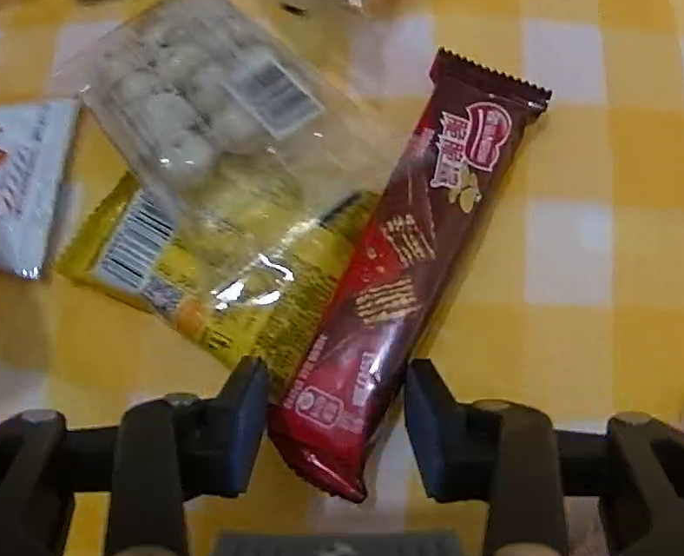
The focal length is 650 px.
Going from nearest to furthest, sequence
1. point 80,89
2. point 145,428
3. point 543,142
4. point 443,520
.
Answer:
point 145,428 < point 443,520 < point 543,142 < point 80,89

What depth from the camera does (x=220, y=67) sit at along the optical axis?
18.2 cm

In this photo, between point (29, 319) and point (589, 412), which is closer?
point (589, 412)

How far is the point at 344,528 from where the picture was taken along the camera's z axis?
0.17 metres

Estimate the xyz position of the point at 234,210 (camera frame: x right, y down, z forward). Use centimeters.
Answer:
(-3.0, -1.8, 17.8)

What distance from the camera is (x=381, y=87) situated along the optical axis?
199mm

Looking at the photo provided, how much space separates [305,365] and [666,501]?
0.09 metres

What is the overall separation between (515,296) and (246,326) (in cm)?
7.5

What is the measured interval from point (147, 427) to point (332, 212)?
0.330 feet

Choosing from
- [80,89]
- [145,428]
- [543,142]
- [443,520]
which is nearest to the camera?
[145,428]

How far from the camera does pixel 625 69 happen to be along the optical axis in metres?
0.19

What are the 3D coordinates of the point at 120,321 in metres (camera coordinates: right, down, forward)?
(-0.067, 0.014, 0.191)

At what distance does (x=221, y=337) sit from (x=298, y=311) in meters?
0.02

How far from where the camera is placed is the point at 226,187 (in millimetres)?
179

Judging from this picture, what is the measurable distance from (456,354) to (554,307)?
0.03m

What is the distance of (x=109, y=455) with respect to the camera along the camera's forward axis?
0.09 metres

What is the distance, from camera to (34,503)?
0.228 ft

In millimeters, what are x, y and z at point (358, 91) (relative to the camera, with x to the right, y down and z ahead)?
(5, -58, 199)

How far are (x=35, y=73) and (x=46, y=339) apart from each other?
0.10 metres

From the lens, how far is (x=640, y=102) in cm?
18.9

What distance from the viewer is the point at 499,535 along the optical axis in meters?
0.07

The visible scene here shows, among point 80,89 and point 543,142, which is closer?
point 543,142

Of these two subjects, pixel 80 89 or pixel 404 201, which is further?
pixel 80 89
